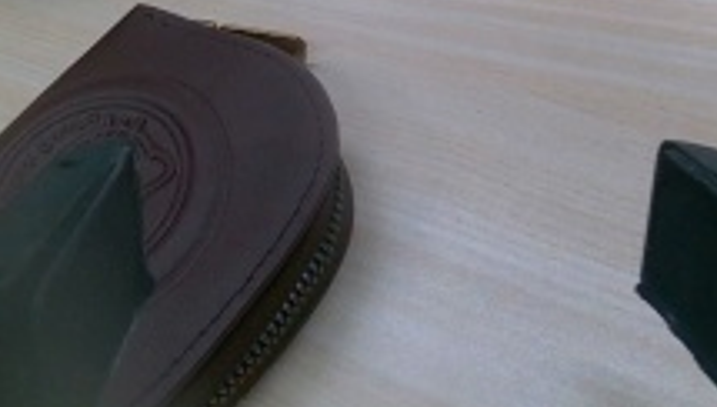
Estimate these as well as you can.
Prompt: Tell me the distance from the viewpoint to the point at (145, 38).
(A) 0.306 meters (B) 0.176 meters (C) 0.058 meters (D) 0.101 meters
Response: B

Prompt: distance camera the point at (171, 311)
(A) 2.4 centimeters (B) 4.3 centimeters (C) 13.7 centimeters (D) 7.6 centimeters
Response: C

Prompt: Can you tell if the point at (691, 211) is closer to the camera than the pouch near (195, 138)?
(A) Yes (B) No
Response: A

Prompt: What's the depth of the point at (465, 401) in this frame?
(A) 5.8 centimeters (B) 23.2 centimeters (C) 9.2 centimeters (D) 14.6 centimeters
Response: D

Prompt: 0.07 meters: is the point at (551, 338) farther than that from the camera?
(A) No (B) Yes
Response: B

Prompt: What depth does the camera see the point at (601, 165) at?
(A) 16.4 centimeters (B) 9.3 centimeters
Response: A

